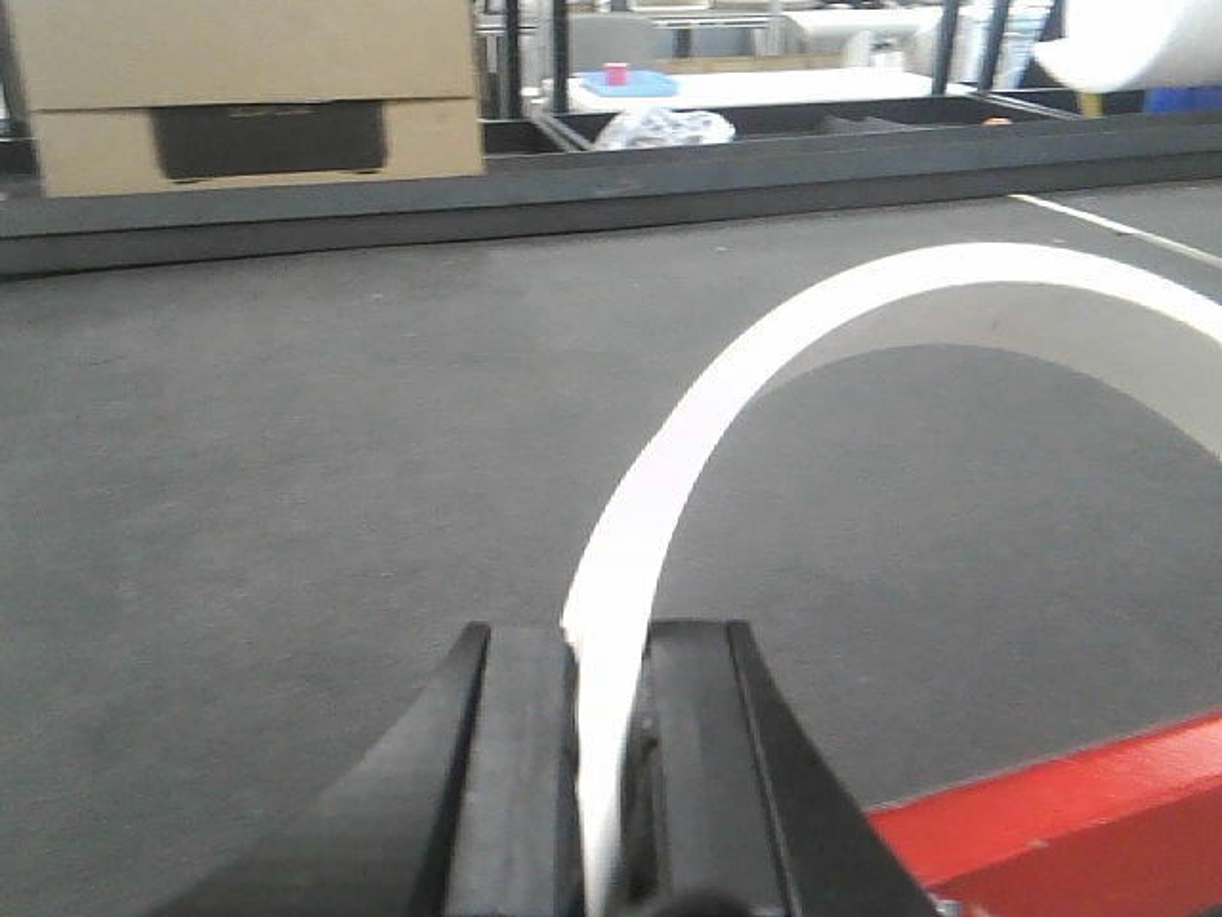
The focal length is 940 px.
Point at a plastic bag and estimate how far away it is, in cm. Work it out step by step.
Pixel: (646, 128)
Opposite edges: (603, 131), (730, 122)
Size in the image = sqrt((730 - 603)^2 + (131 - 122)^2) = 127 px
Physical size: about 26.6 cm
Depth = focal length * physical size / size in the image = 940 * 26.6 / 127 = 196.9 cm
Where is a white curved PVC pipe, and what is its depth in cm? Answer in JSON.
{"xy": [1127, 325], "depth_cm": 15.9}
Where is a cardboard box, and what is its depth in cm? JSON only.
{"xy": [149, 94], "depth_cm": 95.9}
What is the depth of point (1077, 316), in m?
0.16
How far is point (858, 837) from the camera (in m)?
0.07
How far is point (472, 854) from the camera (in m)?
0.08
